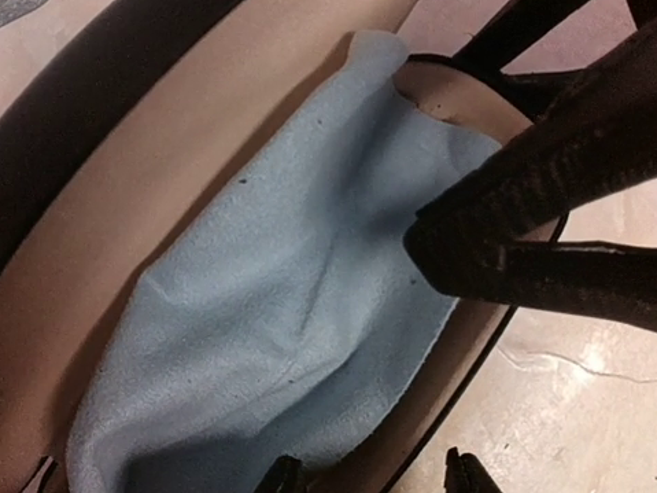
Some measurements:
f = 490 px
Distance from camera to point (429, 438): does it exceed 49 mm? yes
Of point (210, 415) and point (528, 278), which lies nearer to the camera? point (528, 278)
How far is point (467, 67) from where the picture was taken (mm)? 105 mm
